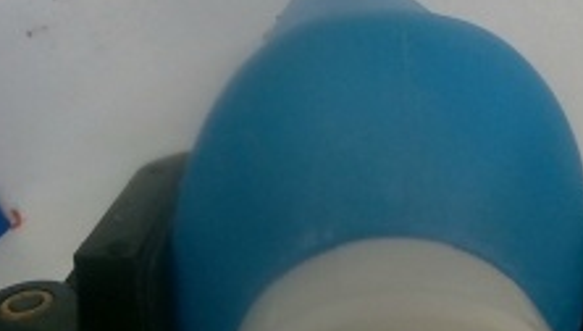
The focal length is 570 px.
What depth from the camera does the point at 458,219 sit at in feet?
0.230

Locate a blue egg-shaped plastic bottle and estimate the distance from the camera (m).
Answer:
(382, 166), 0.072 m

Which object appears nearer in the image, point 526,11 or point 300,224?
point 300,224

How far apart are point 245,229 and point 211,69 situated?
7.72 inches

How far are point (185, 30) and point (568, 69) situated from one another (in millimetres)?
176

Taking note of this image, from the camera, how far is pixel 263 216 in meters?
0.074

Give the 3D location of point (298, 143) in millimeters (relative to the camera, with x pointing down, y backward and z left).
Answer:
(-3, -75, -1)

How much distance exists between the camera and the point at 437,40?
0.267ft

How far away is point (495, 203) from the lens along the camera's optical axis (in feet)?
0.238

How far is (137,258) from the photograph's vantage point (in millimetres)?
74

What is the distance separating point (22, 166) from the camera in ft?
0.909

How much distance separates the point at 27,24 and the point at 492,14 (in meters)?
0.209

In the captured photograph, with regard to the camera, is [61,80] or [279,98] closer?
[279,98]

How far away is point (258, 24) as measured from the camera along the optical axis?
0.254m

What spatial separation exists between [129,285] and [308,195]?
2.6cm

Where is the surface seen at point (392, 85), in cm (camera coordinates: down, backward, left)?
(-1.1, -7.7, -1.4)

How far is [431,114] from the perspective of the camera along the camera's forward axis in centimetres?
7.5
